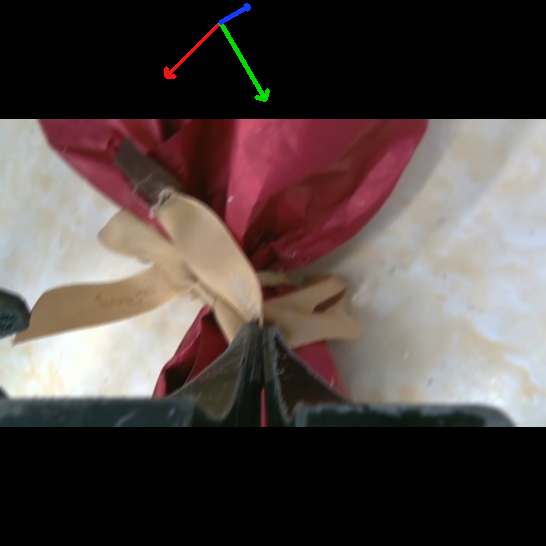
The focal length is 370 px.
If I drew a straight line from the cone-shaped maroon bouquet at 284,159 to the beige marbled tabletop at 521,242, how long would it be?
Approximately 5.6 inches.
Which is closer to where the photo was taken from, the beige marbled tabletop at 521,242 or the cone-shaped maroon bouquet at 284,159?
The cone-shaped maroon bouquet.
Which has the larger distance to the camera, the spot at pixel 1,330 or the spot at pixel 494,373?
The spot at pixel 494,373.
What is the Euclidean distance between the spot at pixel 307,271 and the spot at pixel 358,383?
Approximately 3.0 inches.
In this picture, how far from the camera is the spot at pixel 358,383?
Approximately 8.6 inches.
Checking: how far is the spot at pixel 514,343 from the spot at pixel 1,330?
Approximately 9.8 inches.
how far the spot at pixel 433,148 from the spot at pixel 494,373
Approximately 5.2 inches.
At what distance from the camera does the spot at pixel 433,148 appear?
Approximately 8.4 inches.
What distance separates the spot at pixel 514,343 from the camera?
Approximately 7.7 inches.
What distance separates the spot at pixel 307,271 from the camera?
Approximately 9.1 inches.
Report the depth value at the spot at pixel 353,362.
Approximately 8.7 inches.
